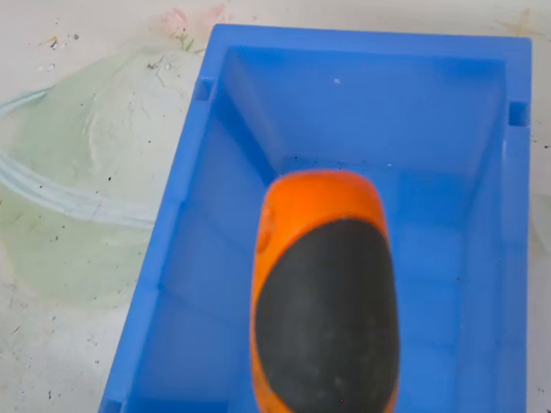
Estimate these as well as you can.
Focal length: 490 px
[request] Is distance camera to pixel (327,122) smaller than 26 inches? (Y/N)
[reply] Y
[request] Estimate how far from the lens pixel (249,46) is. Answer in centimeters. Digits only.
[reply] 23.4
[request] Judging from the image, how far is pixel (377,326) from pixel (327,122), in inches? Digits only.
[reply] 8.4
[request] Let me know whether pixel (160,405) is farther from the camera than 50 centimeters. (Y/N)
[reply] N
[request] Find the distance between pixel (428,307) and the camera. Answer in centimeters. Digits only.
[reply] 27.9
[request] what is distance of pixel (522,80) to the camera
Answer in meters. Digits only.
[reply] 0.194
